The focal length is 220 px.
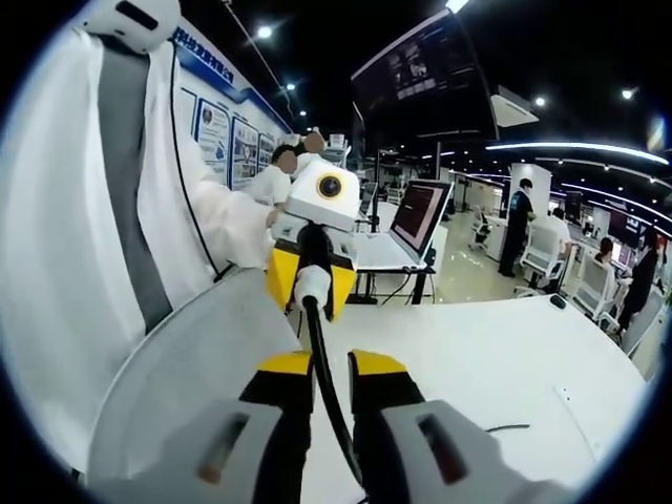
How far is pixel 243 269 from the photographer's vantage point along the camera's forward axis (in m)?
0.316

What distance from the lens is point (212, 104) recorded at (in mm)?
1570

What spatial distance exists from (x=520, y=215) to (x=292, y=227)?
351.1cm

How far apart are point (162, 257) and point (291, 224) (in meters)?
0.161

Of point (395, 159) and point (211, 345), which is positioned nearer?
point (211, 345)

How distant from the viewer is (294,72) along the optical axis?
2414 millimetres

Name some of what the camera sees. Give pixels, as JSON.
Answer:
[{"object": "cable", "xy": [322, 380]}]

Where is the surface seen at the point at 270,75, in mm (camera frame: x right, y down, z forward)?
(-939, -2525, 2287)

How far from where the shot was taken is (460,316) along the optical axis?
0.586 meters

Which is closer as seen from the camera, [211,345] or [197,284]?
[211,345]

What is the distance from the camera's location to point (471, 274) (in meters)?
2.717

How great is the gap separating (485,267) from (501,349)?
3276mm

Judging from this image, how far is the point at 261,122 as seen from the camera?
2.842 m

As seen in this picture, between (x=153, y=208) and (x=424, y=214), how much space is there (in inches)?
25.36

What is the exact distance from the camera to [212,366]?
0.207 meters

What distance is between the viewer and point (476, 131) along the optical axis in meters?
0.379

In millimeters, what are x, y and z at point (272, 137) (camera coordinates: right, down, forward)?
(-1123, -2030, 3395)

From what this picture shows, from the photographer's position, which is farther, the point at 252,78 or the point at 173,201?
the point at 252,78
